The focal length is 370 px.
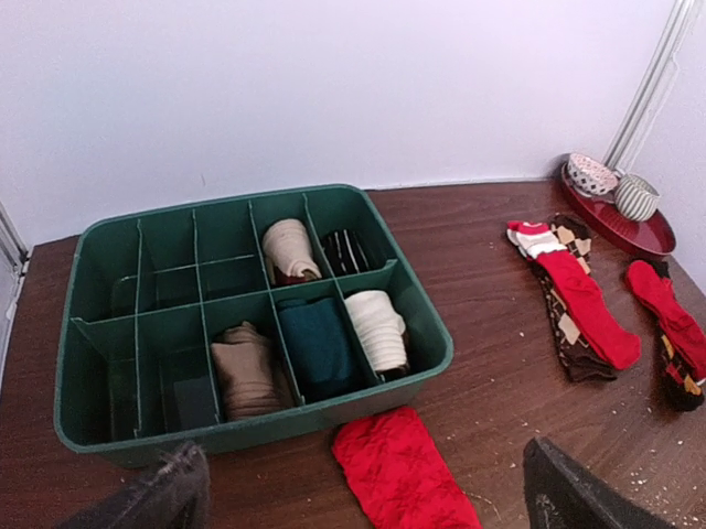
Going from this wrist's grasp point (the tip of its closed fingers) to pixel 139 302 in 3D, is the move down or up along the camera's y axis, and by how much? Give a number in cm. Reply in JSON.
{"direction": "up", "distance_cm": 2.8}

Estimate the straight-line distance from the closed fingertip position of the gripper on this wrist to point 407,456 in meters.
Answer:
0.22

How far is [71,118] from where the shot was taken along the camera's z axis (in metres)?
0.30

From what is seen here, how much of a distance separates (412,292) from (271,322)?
127mm

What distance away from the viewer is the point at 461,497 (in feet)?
0.87

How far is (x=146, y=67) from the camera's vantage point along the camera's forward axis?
1.009ft

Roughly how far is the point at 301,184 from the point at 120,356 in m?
0.33

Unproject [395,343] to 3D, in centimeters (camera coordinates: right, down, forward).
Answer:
(2.6, 5.6, 30.1)

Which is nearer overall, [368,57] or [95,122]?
[95,122]

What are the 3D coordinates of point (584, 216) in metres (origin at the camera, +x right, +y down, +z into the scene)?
(0.408, -0.109, 0.599)

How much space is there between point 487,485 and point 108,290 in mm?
431

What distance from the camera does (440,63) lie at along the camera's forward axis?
0.44 meters

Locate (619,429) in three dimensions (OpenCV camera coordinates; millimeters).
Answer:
(292, 176, 330)

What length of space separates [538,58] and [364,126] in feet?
1.03

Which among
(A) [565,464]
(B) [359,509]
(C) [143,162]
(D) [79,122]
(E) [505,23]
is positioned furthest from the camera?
(E) [505,23]

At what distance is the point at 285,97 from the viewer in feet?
1.32

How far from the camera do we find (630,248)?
1.796 feet

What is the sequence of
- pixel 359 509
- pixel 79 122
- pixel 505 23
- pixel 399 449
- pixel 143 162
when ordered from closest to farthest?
pixel 359 509 < pixel 399 449 < pixel 79 122 < pixel 143 162 < pixel 505 23

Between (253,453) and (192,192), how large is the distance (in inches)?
13.34

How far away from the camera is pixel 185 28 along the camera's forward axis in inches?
11.64

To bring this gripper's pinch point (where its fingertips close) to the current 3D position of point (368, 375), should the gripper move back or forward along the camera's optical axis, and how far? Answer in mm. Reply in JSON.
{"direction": "forward", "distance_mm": 187}

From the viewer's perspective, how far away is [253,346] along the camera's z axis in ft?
0.97

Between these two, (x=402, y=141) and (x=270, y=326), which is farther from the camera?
(x=402, y=141)

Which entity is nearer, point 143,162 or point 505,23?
point 143,162

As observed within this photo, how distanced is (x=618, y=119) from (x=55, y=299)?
107.4 cm

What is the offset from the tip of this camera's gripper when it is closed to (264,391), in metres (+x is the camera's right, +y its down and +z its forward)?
(-0.075, 0.035, 0.170)

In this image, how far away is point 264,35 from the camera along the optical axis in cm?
33.8
